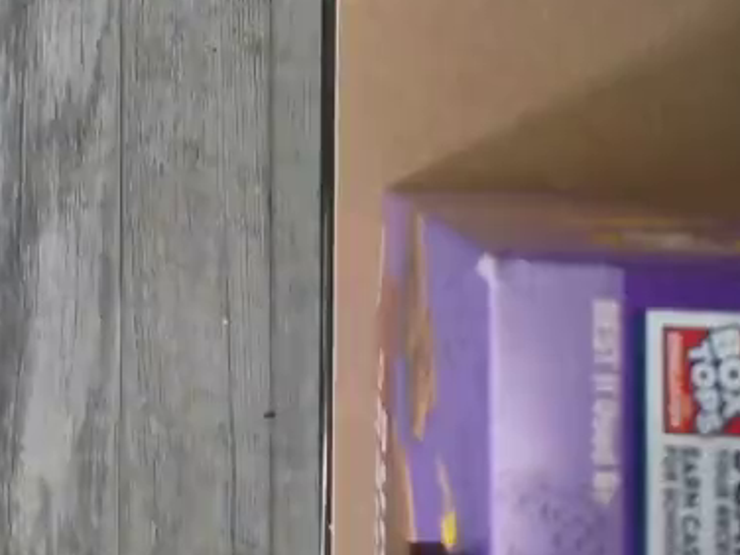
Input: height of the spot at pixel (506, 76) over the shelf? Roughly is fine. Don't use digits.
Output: Zero millimetres
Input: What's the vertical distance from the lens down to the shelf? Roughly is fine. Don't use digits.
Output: Three hundred eleven millimetres
